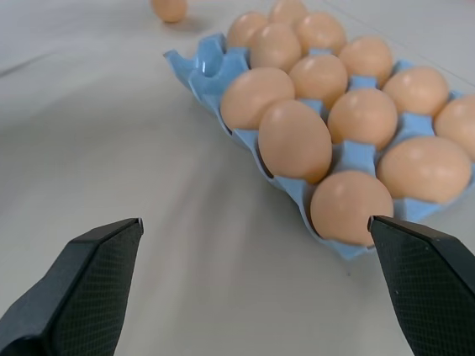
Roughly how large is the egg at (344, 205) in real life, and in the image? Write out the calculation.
Physical size ≈ 3.9 cm
Opposite edges: (311, 199), (392, 215)
Size in the image = sqrt((392 - 311)^2 + (215 - 199)^2) = 83 px
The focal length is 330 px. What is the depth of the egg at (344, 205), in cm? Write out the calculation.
Distance = focal length * physical size / size in the image = 330 * 3.9 / 83 = 15.5 cm
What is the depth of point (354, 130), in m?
0.195
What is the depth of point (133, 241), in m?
0.096
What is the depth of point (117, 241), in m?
0.083
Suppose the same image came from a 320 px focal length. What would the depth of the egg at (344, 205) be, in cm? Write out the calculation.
Distance = focal length * physical size / size in the image = 320 * 3.9 / 83 = 15.0 cm
